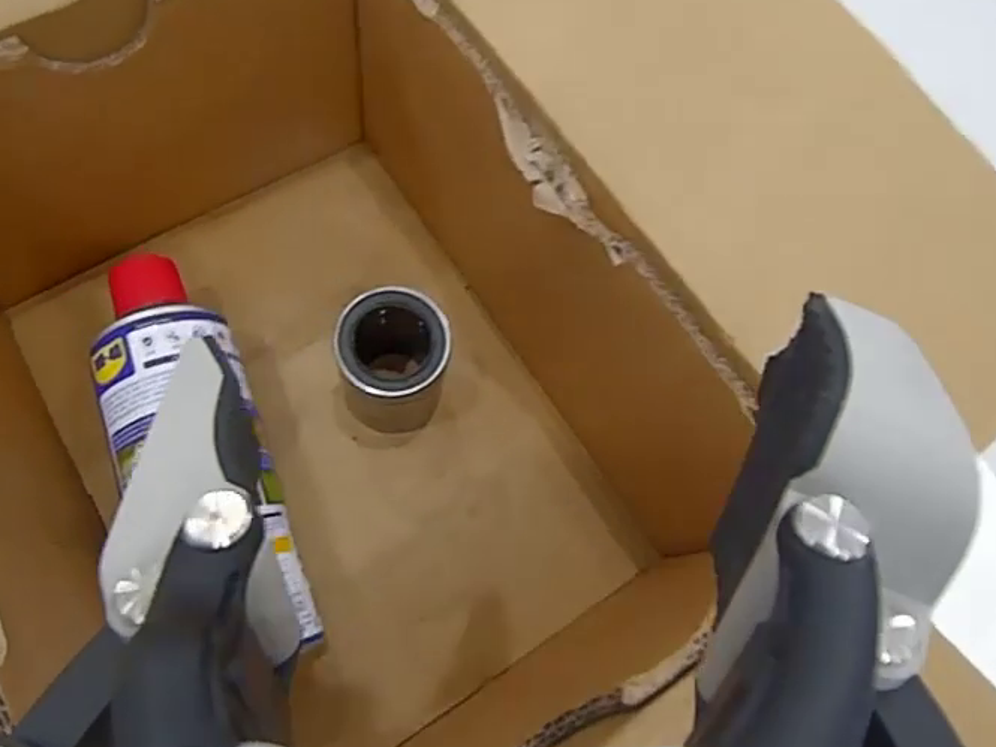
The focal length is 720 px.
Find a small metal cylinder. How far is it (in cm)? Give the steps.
Pixel: (391, 337)
Opposite edges: (393, 288), (393, 433)
Size in the image = 433 - 288 = 145 px
Actual size ≈ 7.2 cm
Distance from the camera = focal length · actual size / size in the image = 720 · 7.2 / 145 = 35.8 cm
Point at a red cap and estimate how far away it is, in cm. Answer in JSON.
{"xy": [146, 277], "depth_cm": 33.6}
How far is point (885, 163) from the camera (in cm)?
25.3
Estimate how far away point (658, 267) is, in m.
0.247
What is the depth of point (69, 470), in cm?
33.7
